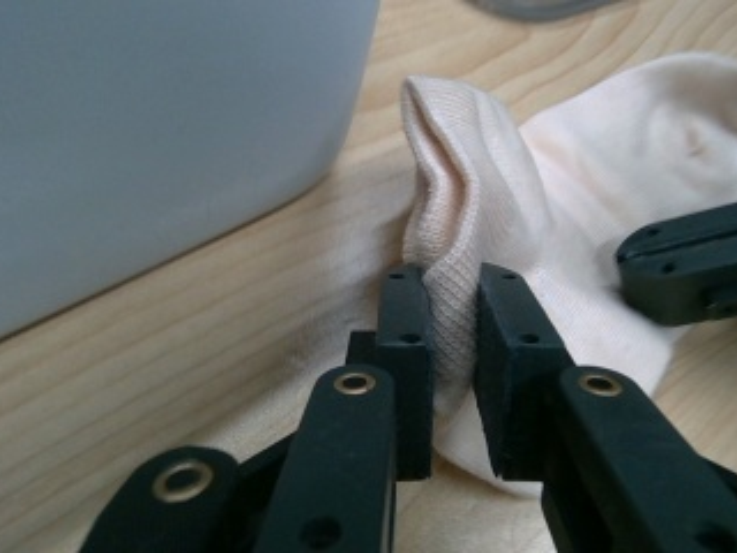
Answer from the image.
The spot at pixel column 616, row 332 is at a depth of 4.4in.
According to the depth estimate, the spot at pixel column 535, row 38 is 8.2in from the camera.
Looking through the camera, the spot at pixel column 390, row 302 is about 3.5in away.
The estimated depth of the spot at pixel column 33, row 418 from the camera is 4.1in.
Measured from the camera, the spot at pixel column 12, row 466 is 3.9in away.
